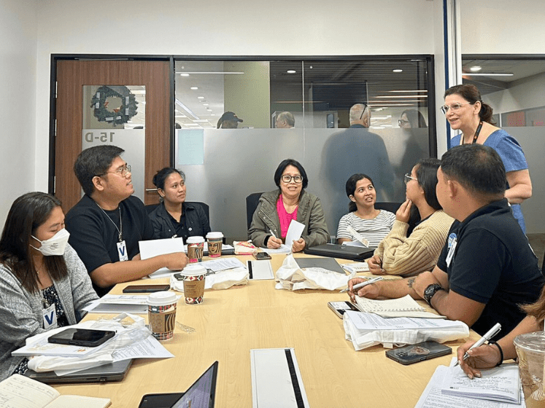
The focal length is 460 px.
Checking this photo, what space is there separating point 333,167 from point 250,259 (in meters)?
1.93

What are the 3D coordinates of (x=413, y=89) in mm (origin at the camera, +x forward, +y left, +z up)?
(4355, -1350, 1094)

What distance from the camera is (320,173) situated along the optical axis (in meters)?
4.37

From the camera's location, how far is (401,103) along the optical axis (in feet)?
14.3

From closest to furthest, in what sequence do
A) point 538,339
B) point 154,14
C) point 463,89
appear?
1. point 538,339
2. point 463,89
3. point 154,14

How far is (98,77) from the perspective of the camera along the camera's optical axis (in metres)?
4.23

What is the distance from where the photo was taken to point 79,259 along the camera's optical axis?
199cm

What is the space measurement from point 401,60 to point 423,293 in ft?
10.4

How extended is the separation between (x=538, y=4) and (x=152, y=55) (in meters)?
3.61

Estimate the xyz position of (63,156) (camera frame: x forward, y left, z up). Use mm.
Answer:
(4224, 1877, 429)

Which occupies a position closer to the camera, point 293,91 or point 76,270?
point 76,270

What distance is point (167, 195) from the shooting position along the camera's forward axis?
352 cm

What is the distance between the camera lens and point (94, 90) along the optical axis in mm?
4235

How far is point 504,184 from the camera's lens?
1.61m

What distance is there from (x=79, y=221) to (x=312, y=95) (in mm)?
2692

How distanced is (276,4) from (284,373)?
385 cm

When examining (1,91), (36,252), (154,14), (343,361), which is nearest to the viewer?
(343,361)

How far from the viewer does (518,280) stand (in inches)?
57.2

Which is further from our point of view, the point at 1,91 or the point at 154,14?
the point at 154,14

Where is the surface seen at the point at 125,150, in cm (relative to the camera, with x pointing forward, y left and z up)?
(421, 132, 48)

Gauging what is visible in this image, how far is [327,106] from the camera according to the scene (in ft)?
14.2

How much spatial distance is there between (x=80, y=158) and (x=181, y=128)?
6.22ft

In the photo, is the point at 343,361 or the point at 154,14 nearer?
the point at 343,361
